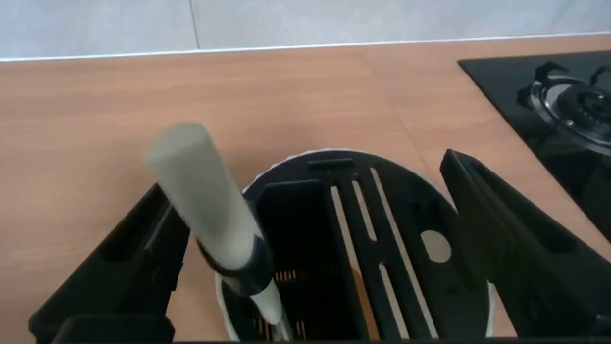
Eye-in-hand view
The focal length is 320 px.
pixel [19, 93] depth estimate: 19 inches
extra depth of pixel [473, 136] over pixel [2, 137]: 5 inches
pixel [101, 61] distance from lens: 21 inches
which farther pixel [76, 254] or pixel [141, 54]: Pixel [141, 54]
range to pixel [183, 288]: 13 inches
pixel [2, 137] to pixel [19, 93] dist: 4 inches
Distance (pixel [141, 54], pixel [473, 136]): 24 inches
